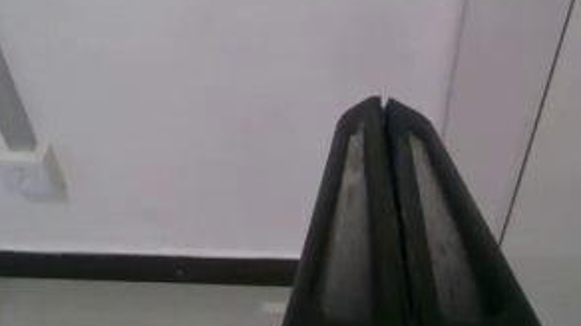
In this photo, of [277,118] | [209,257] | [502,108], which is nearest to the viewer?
[502,108]

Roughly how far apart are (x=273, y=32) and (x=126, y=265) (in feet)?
1.53

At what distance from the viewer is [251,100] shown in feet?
2.56

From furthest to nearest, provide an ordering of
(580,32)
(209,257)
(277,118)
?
(209,257) > (277,118) > (580,32)

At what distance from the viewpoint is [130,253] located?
987 millimetres

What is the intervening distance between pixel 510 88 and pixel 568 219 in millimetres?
121

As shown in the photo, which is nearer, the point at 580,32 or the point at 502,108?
the point at 580,32

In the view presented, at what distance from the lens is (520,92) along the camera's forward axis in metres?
0.48

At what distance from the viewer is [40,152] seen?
2.751 feet

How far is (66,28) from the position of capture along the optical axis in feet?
2.38

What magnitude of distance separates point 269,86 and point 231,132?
0.09 m

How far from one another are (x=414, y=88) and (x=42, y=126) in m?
0.46

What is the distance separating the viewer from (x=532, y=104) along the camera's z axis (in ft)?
1.46

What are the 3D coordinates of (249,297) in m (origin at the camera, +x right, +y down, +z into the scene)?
(-0.061, 0.205, 1.003)

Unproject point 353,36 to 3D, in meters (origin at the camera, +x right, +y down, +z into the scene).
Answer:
(0.070, -0.140, 0.717)

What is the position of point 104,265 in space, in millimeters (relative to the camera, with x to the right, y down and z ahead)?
(-278, 154, 997)

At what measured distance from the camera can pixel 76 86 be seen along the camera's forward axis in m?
0.78

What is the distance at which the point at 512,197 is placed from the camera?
50.7 cm

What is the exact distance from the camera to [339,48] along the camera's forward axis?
728 millimetres

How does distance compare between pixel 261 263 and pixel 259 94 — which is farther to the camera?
pixel 261 263

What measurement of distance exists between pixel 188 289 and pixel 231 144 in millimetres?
296

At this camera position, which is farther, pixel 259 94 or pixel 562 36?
pixel 259 94

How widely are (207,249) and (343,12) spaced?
17.41 inches
